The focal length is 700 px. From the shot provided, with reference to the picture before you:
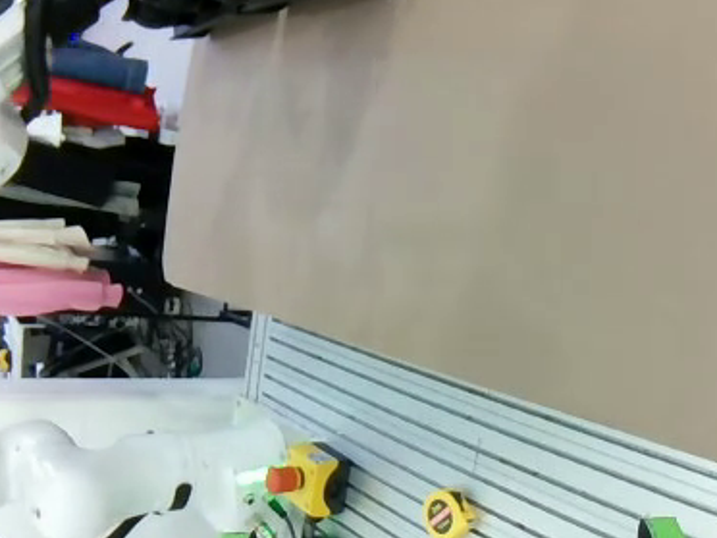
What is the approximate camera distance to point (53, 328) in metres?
3.328

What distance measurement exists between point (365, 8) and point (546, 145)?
0.310 metres

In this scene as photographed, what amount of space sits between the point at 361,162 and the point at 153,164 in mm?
1396

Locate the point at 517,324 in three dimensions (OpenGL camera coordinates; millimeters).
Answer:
(123, -43, -533)

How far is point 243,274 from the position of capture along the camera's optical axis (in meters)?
0.889

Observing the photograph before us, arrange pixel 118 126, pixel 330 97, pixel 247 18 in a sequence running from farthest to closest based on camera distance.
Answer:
pixel 118 126
pixel 247 18
pixel 330 97

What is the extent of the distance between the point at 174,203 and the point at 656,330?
2.737ft

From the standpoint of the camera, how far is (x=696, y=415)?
40.5 cm

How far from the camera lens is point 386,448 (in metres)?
0.853

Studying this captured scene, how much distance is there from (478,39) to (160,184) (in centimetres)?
153.3

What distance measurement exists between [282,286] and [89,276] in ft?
4.159

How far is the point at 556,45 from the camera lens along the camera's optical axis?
0.524 metres

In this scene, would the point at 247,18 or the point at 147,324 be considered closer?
the point at 247,18

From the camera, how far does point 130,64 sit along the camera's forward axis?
1849mm

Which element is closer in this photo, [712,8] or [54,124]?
[712,8]

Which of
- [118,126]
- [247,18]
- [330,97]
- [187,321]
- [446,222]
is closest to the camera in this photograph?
[446,222]

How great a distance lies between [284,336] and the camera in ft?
3.471

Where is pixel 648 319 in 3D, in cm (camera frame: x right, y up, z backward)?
(19.3, -3.1, -44.1)

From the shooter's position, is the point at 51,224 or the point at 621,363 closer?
the point at 621,363

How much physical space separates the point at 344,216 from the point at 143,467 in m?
0.453

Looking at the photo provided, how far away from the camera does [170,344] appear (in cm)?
337.8

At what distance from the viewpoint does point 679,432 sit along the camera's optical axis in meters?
0.413

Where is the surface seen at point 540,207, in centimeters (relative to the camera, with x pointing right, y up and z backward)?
(13.8, 4.9, -52.5)
